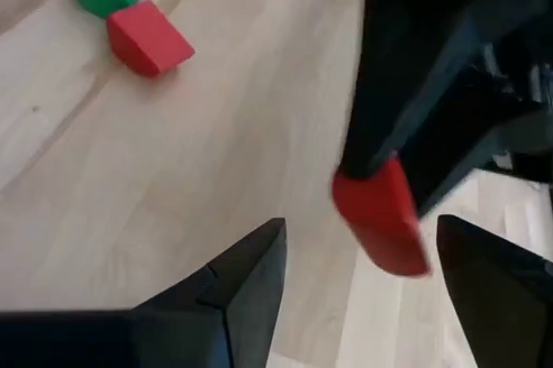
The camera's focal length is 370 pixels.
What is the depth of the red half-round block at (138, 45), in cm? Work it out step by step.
Physical span ≈ 3.5 cm
Endpoints: (121, 61), (167, 20)
Apparent span = √((167 − 121)² + (61 − 20)²) = 62 px
Distance from the camera = focal length × physical span ÷ apparent span = 370 × 3.5 ÷ 62 = 20.9 cm
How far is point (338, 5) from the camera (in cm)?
36.4
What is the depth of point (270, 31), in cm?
29.0
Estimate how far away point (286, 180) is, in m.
0.246
